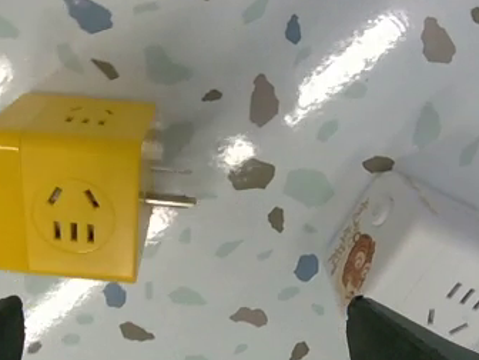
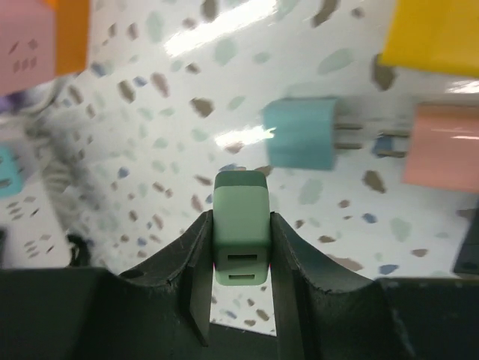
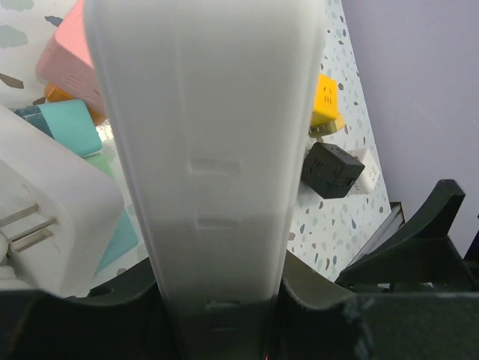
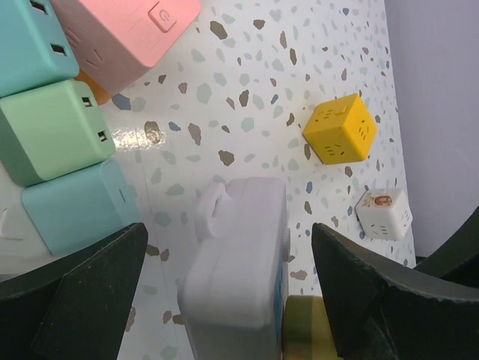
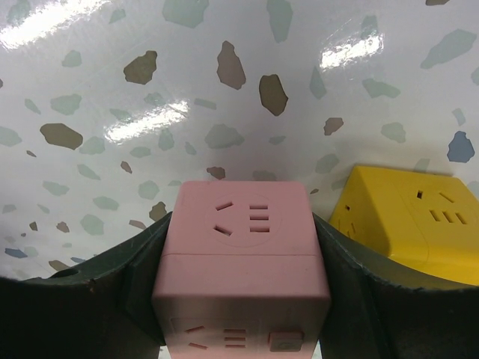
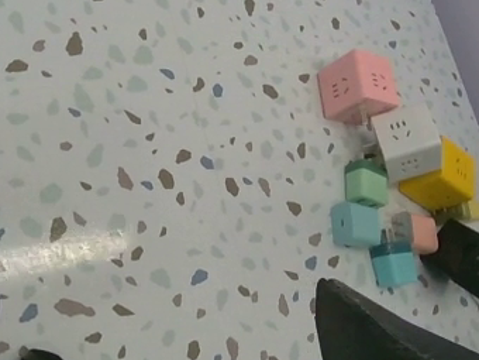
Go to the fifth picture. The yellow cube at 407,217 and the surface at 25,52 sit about 7.2 in from each other.
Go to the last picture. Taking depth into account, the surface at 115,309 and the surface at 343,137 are 13.7 in apart.
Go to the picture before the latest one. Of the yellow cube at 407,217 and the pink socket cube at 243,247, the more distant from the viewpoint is the yellow cube.
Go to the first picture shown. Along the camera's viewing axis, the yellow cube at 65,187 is 7.8 in out.
